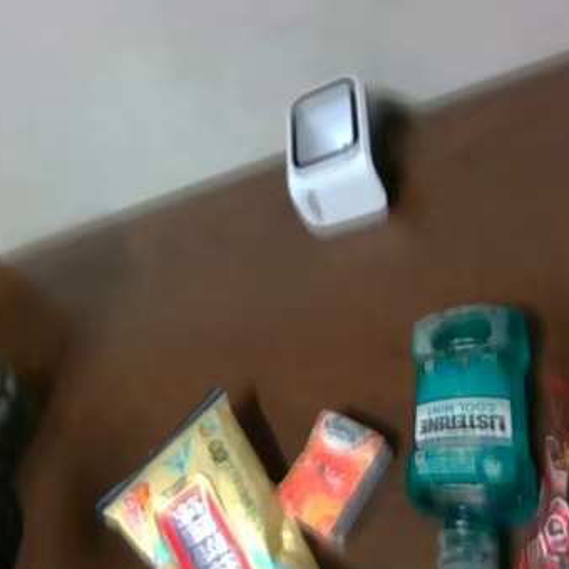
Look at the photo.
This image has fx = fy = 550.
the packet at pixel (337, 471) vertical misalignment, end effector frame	down: 17.7 centimetres
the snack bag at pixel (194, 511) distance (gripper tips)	30.0 centimetres
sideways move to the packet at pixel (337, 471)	right: 3.7 centimetres
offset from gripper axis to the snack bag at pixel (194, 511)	left: 5.8 centimetres; down: 21.3 centimetres
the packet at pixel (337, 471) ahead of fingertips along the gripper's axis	20.3 centimetres
